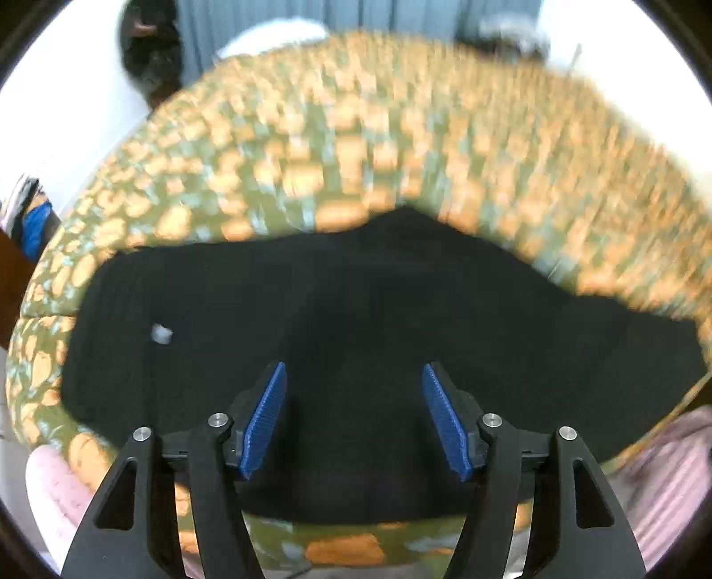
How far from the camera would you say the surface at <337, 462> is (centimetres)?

approximately 14.0 cm

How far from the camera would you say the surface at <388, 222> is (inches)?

approximately 8.8 in

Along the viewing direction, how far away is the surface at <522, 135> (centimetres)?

approximately 47.2 cm

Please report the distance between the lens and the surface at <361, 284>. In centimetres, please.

approximately 20.1 cm

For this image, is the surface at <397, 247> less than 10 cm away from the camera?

no

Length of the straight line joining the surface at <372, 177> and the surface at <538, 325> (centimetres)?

approximately 24.5 cm

